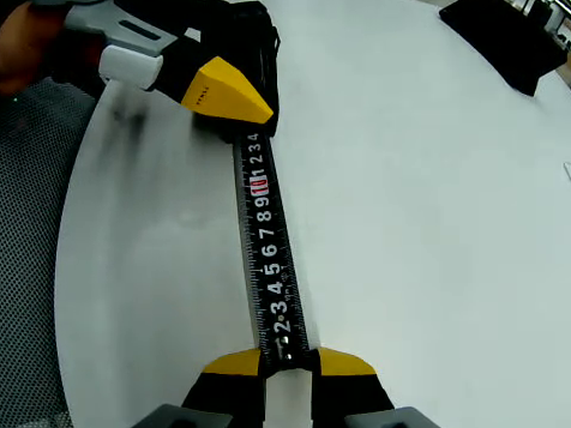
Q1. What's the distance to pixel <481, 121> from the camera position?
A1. 18.7 centimeters.

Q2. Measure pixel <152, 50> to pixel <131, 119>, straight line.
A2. 12.6 centimeters.

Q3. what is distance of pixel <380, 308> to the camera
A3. 13.2 centimeters.

